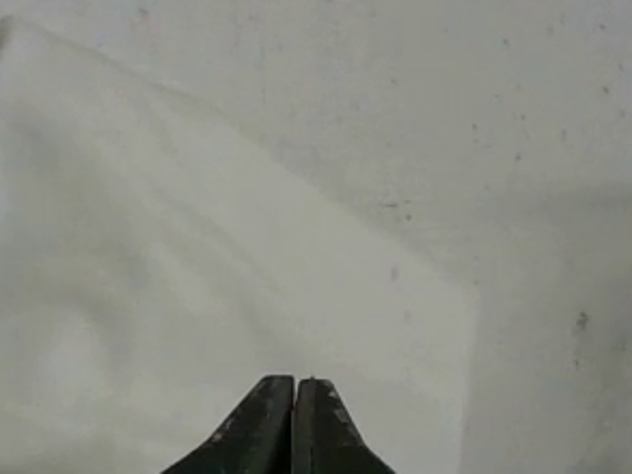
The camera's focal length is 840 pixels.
Say how far pixel 559,360 is from pixel 505,9. Answer in cm.
Answer: 14 centimeters
Can you tell how far pixel 458,367 is from the camera in cm?
Answer: 27 centimeters
Can you tell if pixel 328,93 is closer to the camera than pixel 559,360?
Answer: yes
Please report the distance between the lens and pixel 331,63. Answer in cm.
Answer: 28 centimeters
